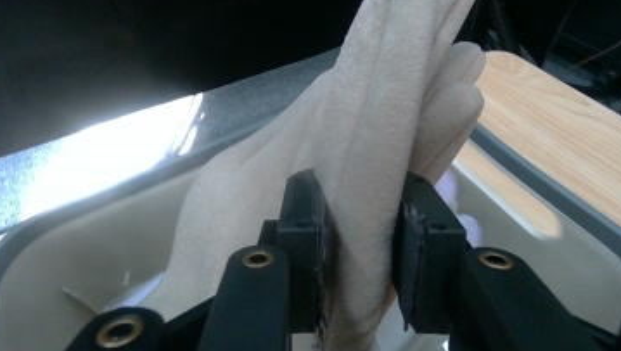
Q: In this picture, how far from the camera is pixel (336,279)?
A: 9.3 centimeters
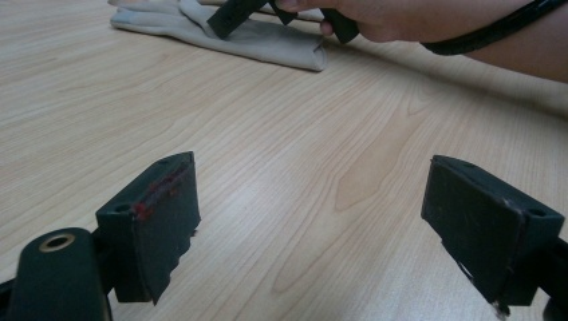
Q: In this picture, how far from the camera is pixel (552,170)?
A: 20.9 centimeters
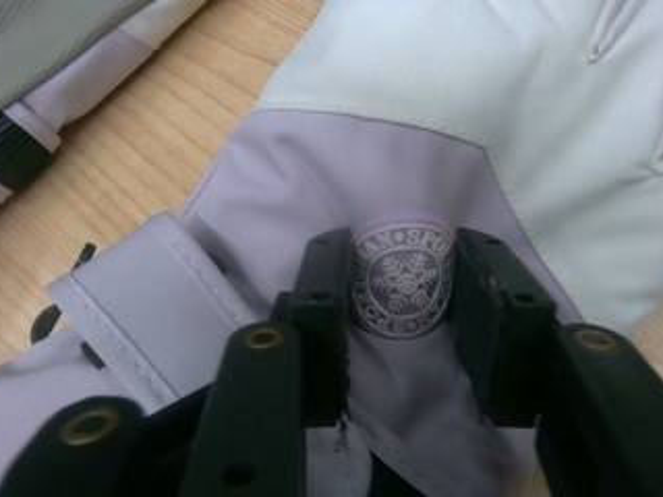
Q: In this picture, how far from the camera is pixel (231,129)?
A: 14.6 centimeters
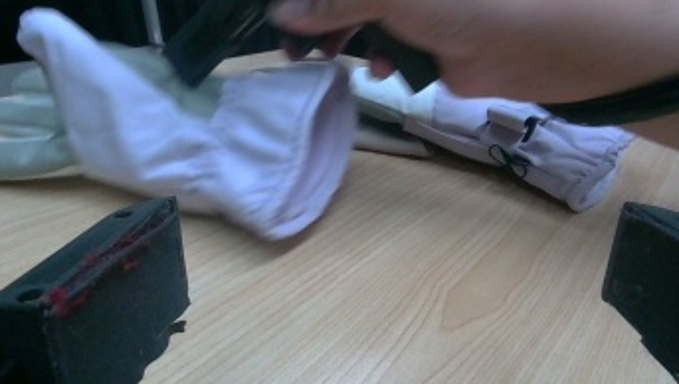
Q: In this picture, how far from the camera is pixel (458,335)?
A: 17.2 centimeters
